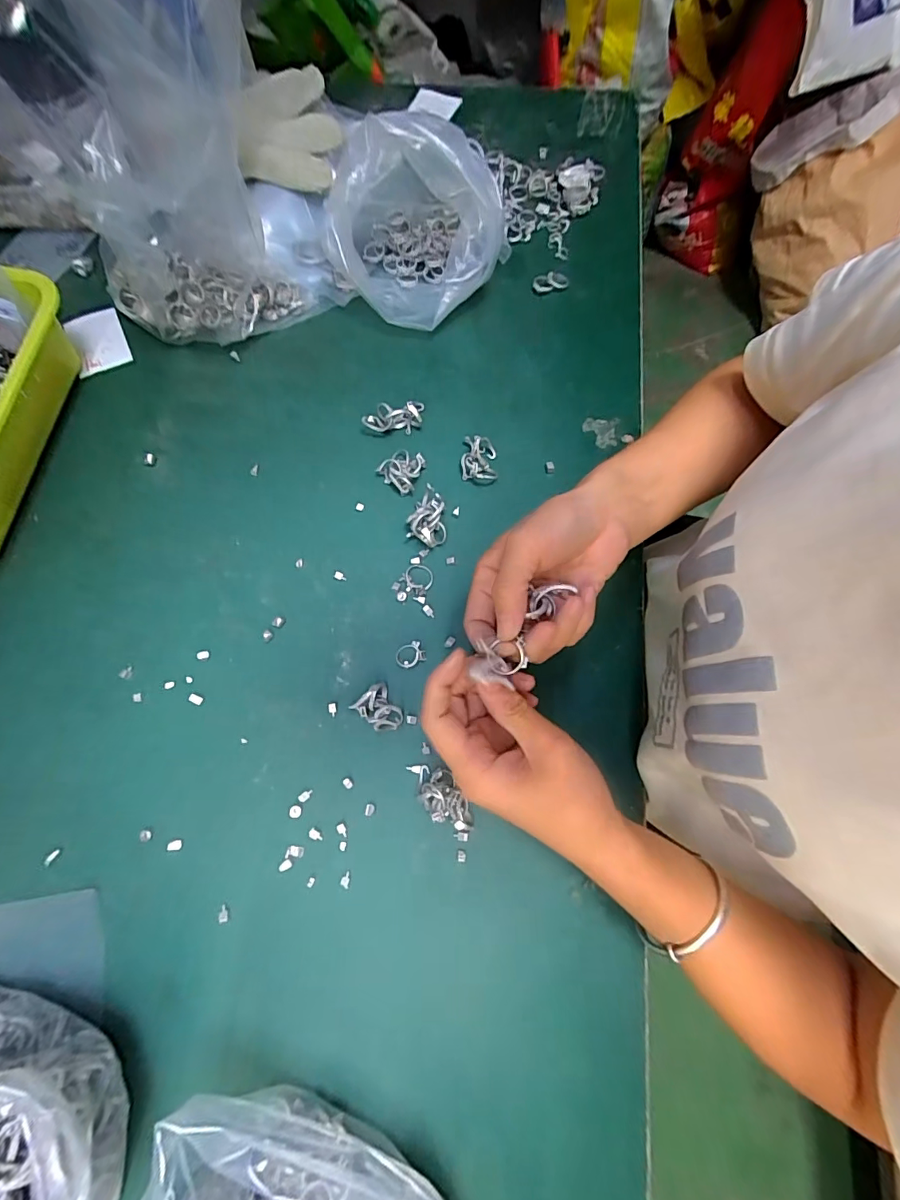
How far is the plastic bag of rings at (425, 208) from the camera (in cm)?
43.6
